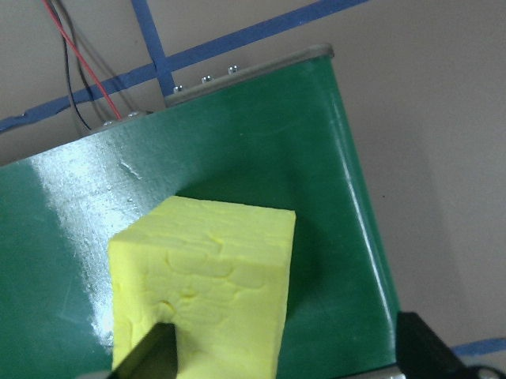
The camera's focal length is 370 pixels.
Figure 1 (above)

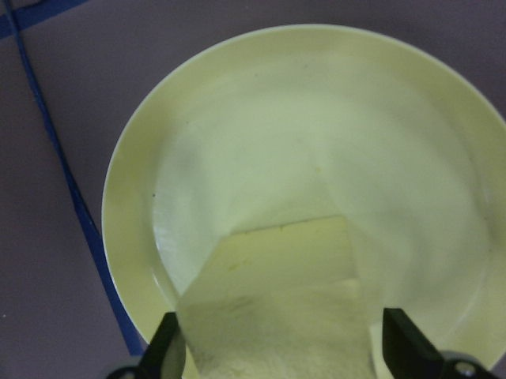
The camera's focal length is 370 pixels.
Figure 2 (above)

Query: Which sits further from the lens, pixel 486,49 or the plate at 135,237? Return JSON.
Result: {"estimate": "plate at 135,237"}
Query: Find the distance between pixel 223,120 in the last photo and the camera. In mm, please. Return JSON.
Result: {"estimate_mm": 171}
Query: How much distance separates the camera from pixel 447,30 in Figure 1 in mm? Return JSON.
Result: {"estimate_mm": 215}
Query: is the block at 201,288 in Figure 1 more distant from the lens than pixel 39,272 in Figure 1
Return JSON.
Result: {"estimate": false}
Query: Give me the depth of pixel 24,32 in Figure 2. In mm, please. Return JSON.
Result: {"estimate_mm": 185}
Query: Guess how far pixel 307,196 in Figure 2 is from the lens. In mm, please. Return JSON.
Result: {"estimate_mm": 173}
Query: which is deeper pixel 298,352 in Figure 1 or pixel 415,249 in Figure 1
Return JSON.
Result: {"estimate": "pixel 415,249 in Figure 1"}
